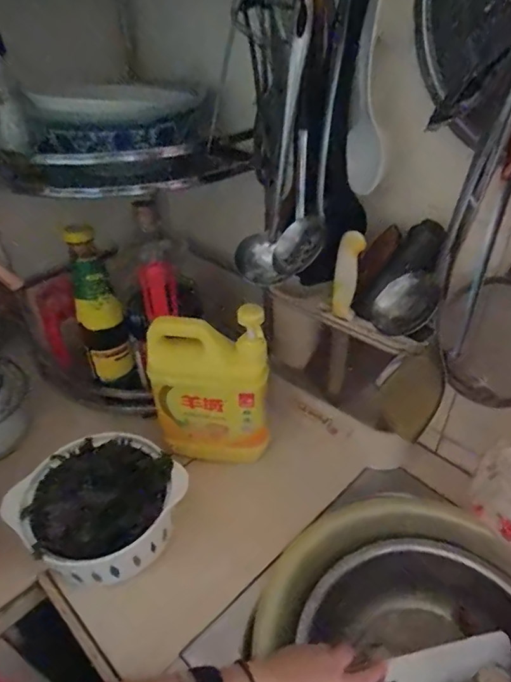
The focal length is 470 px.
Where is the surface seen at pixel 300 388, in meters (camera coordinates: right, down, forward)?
(0.066, 0.072, 0.684)

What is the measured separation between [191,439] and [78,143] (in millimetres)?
378

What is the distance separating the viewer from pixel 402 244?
51.3 centimetres

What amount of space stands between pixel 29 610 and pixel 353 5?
2.324 feet

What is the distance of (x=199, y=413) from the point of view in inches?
23.37

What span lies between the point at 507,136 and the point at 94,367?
59.5 centimetres

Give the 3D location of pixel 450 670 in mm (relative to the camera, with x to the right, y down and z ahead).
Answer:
(222, 376, 502)

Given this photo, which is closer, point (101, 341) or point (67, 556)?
point (67, 556)

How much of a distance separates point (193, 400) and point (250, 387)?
7.3cm

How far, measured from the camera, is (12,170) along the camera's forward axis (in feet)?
2.000

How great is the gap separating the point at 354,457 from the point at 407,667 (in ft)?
0.812

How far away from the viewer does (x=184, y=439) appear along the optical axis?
64.1cm

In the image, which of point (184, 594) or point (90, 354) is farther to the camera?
point (90, 354)

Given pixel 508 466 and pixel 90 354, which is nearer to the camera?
pixel 508 466

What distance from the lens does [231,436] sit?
2.012 feet

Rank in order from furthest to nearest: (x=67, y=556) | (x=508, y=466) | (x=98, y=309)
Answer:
(x=98, y=309) → (x=67, y=556) → (x=508, y=466)

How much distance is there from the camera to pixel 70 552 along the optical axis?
0.492 meters

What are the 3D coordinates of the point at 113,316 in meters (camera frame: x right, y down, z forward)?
(-0.199, -0.031, 0.680)

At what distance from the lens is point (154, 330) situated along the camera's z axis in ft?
1.782

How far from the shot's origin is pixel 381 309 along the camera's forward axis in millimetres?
451

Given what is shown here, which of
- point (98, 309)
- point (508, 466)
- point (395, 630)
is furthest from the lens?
point (98, 309)

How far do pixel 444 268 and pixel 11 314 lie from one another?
67.4cm

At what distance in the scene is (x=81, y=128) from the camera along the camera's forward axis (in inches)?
20.89
